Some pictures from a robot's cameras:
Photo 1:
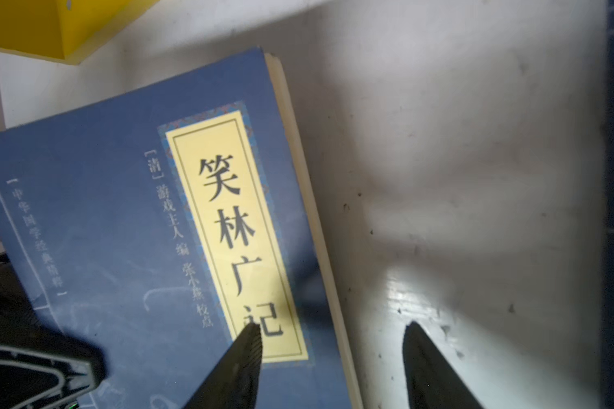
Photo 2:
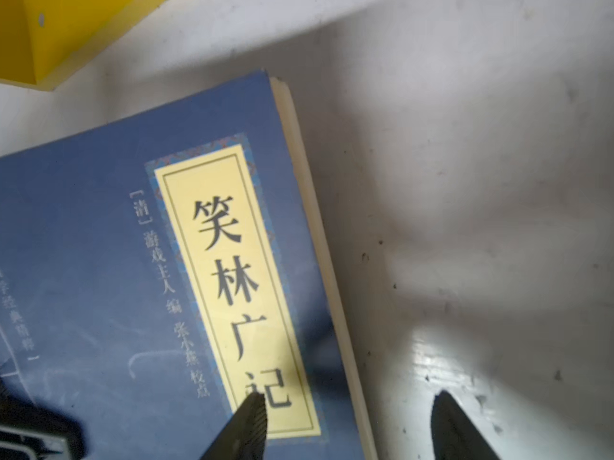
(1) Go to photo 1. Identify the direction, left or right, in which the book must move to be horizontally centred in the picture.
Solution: Right.
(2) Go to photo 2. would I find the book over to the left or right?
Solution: Left.
